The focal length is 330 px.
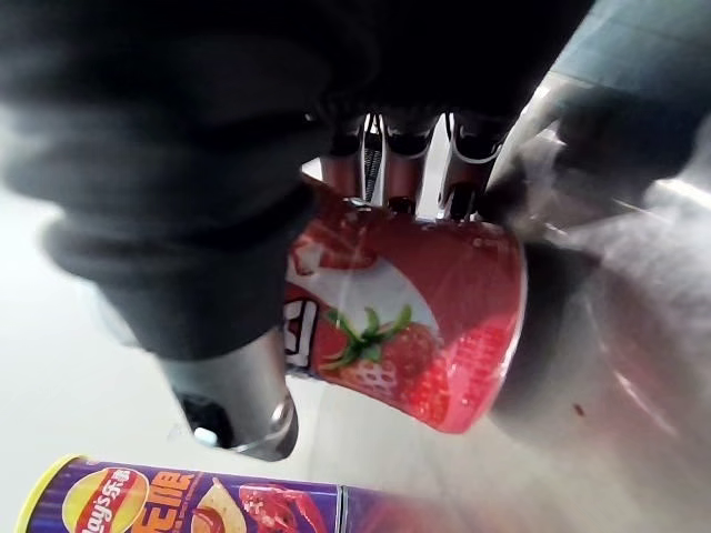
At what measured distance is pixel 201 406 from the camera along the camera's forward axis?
0.073 metres

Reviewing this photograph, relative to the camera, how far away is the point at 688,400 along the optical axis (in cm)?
6.1

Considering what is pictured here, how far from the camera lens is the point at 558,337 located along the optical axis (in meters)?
0.093

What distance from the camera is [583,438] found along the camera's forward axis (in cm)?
8.1

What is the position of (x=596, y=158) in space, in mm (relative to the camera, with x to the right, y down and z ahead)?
(66, -32, 88)

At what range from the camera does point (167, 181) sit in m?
0.046

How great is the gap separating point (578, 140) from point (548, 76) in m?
0.032

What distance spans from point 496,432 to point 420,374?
0.043 m

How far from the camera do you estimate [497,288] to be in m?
0.088

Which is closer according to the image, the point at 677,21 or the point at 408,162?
the point at 677,21

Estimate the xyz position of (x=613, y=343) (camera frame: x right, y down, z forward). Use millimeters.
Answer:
(61, 15, 77)

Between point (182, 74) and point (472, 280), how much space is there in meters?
0.076

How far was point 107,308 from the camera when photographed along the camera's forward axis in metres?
0.065

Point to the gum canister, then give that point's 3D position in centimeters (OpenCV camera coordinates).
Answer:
(422, 334), at (2.0, 1.5, 9.0)

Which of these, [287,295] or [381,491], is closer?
[287,295]

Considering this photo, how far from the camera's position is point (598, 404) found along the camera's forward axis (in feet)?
0.258

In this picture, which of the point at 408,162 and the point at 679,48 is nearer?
the point at 679,48

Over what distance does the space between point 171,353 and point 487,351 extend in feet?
0.240
